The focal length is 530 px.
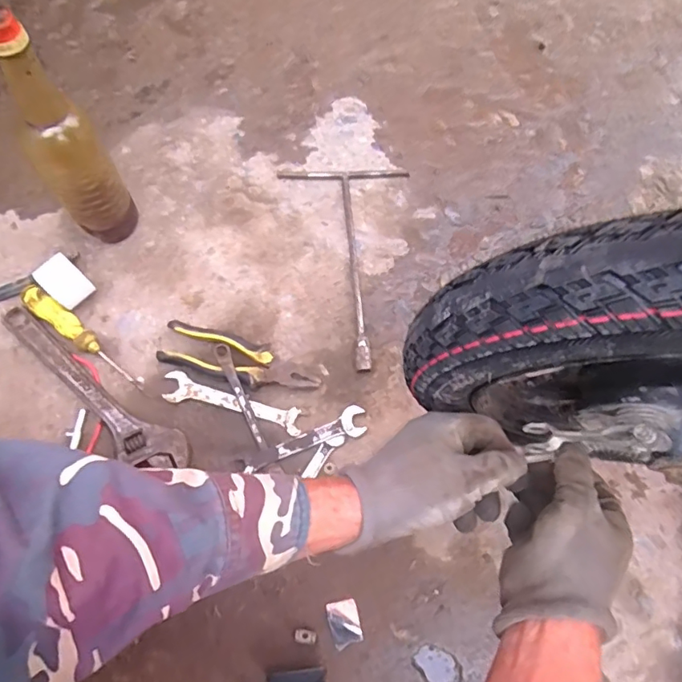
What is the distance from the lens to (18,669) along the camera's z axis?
0.898ft

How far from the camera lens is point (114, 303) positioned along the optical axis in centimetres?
65.9

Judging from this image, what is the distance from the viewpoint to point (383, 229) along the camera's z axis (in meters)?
0.695

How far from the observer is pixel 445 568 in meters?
0.577

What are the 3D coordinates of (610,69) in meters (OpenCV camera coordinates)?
(0.398, -0.400, 0.781)

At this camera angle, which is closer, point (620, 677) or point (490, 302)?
point (490, 302)

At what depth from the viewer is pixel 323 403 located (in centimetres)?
62.8

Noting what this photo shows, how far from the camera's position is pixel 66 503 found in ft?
0.942

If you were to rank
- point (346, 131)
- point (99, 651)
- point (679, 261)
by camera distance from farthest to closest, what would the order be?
point (346, 131)
point (99, 651)
point (679, 261)

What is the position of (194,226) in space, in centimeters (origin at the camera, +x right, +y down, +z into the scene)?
(-19.0, -14.9, 68.8)

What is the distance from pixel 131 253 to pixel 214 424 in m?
0.251

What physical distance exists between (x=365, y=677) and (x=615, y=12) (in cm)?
97.5

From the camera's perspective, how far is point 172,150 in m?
0.724

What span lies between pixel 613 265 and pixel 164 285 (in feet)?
1.816

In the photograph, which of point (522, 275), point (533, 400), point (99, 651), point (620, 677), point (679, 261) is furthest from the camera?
point (620, 677)

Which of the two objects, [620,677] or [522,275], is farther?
[620,677]

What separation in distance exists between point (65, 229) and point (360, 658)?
0.617 m

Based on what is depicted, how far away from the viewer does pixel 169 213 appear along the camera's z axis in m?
0.702

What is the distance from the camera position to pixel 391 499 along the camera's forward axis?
1.169ft

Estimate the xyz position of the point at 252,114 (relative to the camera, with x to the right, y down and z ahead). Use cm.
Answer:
(-12.6, -32.1, 75.0)

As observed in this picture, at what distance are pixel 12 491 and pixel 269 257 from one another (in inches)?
17.76

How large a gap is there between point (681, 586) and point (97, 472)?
61.0cm

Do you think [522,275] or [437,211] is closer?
[522,275]
